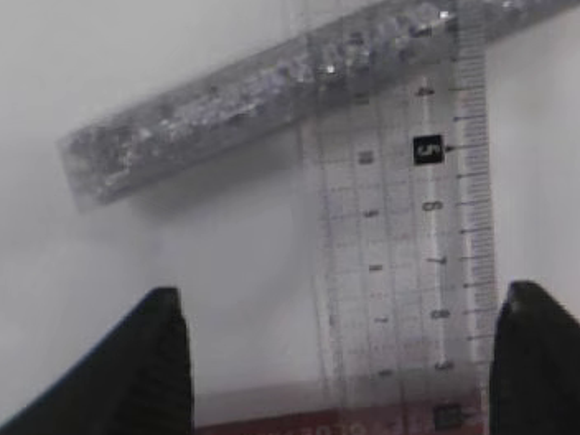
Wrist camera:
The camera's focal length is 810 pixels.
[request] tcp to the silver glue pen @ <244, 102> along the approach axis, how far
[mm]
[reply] 24
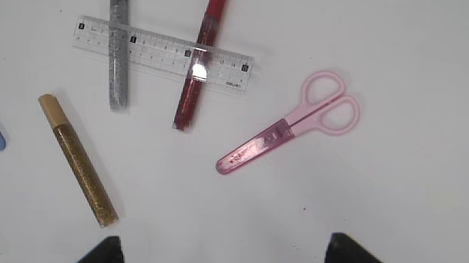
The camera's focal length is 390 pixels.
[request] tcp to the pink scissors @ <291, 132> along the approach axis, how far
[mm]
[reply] 194
